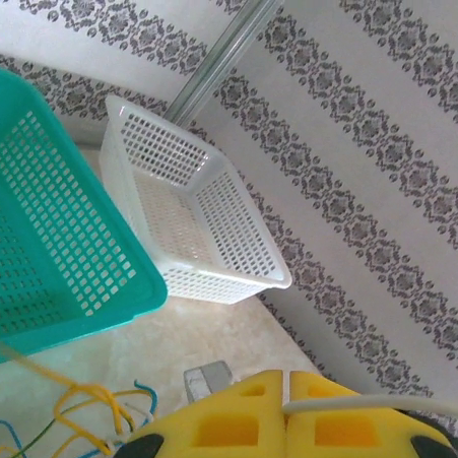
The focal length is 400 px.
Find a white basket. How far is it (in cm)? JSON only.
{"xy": [178, 190], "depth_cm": 77.5}
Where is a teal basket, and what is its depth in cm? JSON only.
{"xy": [58, 269], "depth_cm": 44.3}
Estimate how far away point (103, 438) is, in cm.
37.0
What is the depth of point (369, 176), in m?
0.698
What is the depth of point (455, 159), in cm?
64.2
